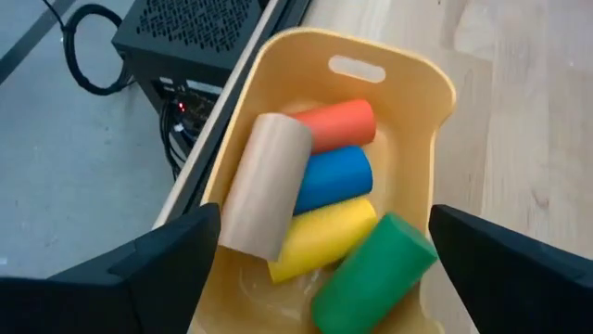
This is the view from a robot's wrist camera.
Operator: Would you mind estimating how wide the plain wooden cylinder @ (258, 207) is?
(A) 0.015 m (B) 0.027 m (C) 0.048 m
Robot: B
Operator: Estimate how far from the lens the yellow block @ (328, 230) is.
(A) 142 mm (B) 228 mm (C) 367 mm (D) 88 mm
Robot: A
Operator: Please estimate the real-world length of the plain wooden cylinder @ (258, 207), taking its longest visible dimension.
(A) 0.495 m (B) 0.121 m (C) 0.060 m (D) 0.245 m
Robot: C
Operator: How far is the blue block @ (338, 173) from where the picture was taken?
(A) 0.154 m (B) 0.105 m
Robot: A
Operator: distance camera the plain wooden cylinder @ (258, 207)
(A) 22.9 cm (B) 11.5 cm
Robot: B
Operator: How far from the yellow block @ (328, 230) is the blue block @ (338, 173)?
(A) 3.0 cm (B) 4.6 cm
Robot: A
